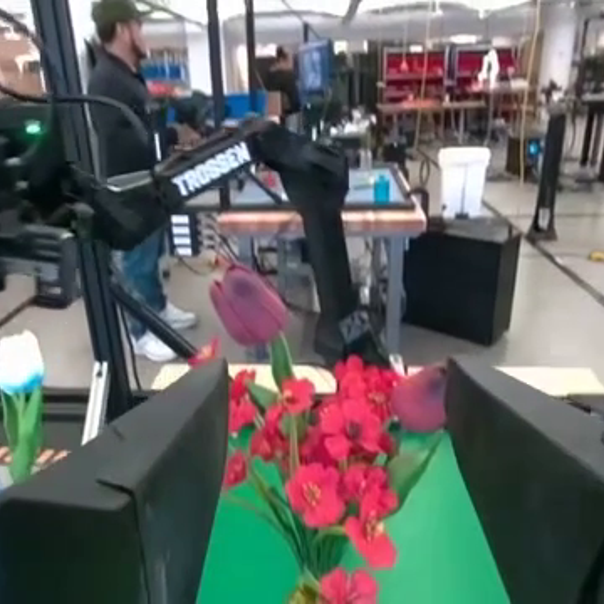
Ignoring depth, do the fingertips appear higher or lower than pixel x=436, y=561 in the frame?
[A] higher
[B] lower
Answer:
[A]
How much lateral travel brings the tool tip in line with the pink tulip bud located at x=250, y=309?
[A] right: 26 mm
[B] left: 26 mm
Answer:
[B]
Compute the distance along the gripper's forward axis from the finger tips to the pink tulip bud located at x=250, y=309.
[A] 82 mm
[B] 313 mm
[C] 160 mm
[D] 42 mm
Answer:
[C]
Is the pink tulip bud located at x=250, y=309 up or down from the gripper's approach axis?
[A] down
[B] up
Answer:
[A]
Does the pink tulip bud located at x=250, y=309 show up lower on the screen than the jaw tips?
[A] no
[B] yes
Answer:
[A]
